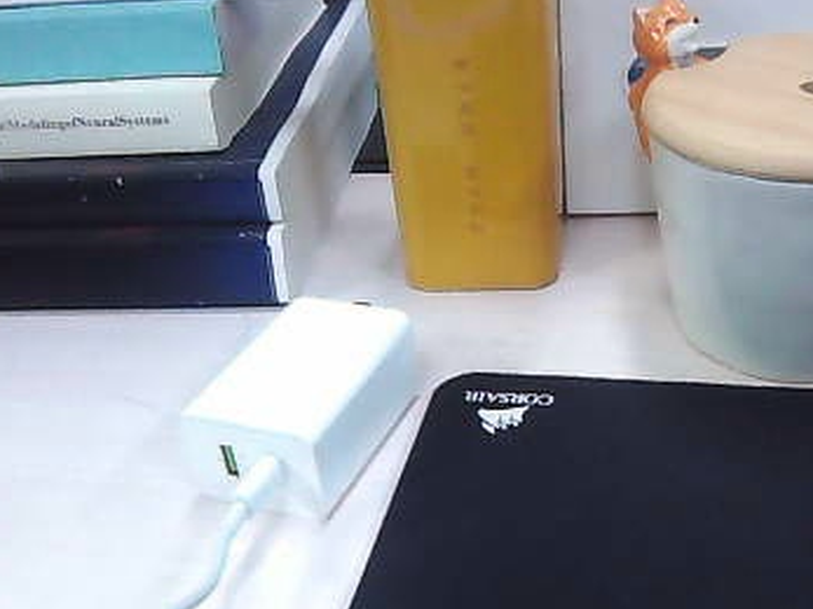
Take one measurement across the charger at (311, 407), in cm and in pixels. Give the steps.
Real span ≈ 5.1 cm
Edge pixels: (240, 354), (373, 453)
Span in the image = sqrt((373 - 240)^2 + (453 - 354)^2) = 166 px
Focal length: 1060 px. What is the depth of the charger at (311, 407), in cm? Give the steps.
Depth = focal length * real span / span in the image = 1060 * 5.1 / 166 = 32.6 cm
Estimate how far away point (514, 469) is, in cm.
31.2
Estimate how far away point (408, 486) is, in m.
0.31
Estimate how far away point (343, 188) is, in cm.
48.3
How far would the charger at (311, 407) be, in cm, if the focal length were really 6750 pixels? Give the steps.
Depth = focal length * real span / span in the image = 6750 * 5.1 / 166 = 207.4 cm
